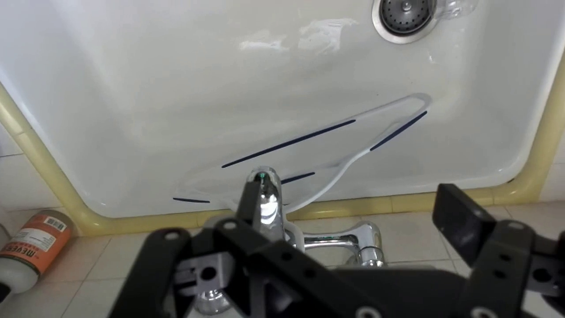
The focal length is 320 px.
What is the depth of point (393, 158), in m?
0.578
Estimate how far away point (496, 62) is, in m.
0.499
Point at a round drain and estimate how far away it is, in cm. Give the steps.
Location: (404, 13)
Opposite edges: (381, 17), (430, 17)
Size in the image = 430 − 381 = 49 px
True size ≈ 7.8 cm
Depth = focal length × true size ÷ size in the image = 320 × 7.8 ÷ 49 = 50.9 cm
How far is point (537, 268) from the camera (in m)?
0.111
